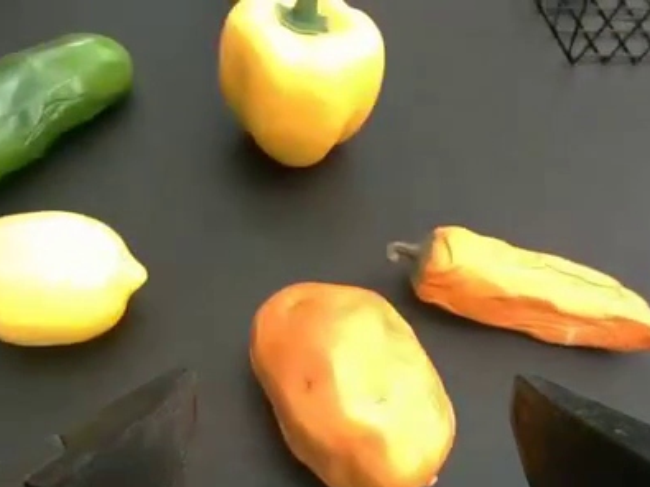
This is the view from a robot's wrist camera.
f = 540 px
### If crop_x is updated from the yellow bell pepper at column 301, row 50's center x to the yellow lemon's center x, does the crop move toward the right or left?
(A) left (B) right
A

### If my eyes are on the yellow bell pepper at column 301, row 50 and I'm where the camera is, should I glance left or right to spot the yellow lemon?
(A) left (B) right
A

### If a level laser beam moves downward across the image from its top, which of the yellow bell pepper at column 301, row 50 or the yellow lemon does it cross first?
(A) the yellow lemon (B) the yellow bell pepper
B

